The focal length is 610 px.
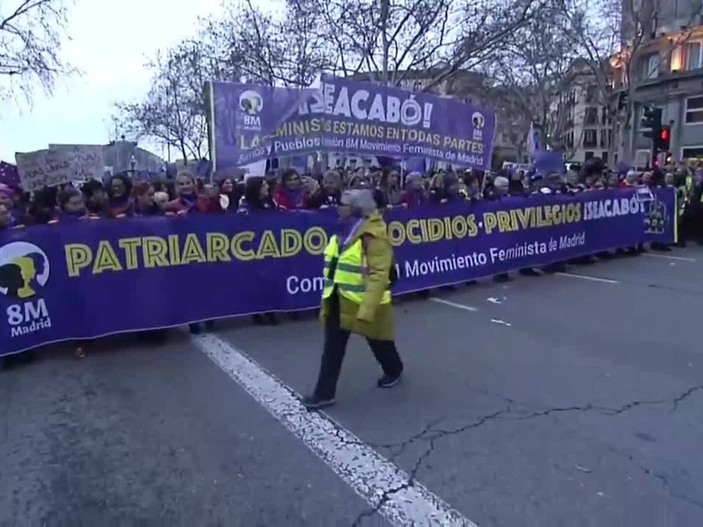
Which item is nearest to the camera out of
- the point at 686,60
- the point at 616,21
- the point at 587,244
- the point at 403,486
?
the point at 403,486

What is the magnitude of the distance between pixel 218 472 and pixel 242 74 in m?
28.5

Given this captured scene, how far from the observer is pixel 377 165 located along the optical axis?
17.6 m

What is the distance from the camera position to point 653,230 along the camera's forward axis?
12409mm

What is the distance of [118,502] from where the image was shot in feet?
10.1

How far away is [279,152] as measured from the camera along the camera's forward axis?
24.1 feet

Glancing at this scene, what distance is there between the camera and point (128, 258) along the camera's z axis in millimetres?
5927

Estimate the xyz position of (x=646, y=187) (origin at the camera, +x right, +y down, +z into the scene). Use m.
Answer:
(5.69, -1.47, 12.11)

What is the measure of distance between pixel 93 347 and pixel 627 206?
9.77 m

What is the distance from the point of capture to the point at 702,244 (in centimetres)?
1337

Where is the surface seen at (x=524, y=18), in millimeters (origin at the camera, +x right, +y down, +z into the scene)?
(6003, -8562, 21644)

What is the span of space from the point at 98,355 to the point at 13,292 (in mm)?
950

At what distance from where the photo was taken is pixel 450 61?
23635 millimetres

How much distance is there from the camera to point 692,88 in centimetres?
4171

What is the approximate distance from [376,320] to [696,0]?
44.0 m

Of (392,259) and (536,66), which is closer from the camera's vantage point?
(392,259)

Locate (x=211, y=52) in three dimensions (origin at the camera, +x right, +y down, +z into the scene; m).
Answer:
(-7.36, -11.10, 31.71)

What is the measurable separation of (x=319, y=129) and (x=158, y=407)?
441 centimetres

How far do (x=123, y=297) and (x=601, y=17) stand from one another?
1408 inches

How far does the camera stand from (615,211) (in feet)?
37.4

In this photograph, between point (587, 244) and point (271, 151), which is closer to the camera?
point (271, 151)

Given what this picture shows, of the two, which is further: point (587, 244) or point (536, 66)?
point (536, 66)

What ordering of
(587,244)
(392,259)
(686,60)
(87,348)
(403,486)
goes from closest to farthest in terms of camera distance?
(403,486) → (392,259) → (87,348) → (587,244) → (686,60)
